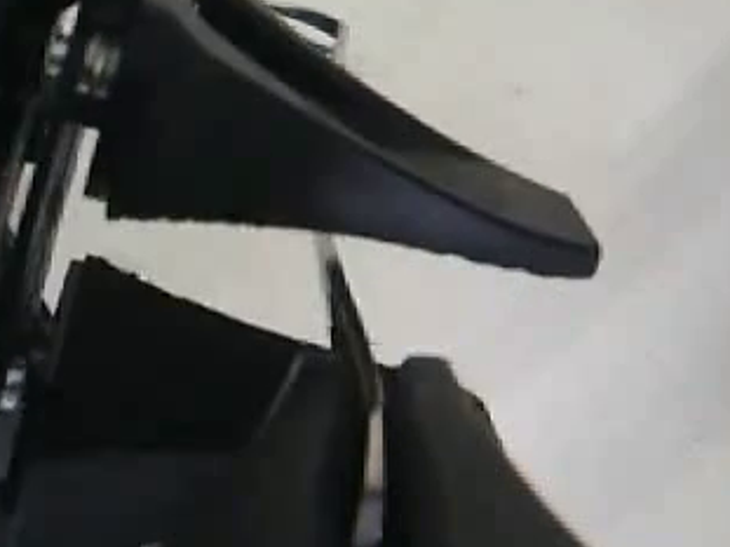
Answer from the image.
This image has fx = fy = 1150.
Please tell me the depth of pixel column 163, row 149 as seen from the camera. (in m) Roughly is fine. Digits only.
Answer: 0.15
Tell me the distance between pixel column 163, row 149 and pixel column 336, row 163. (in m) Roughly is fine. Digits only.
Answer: 0.02
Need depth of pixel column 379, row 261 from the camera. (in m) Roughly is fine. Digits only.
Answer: 0.37
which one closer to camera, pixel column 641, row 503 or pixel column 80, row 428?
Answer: pixel column 80, row 428
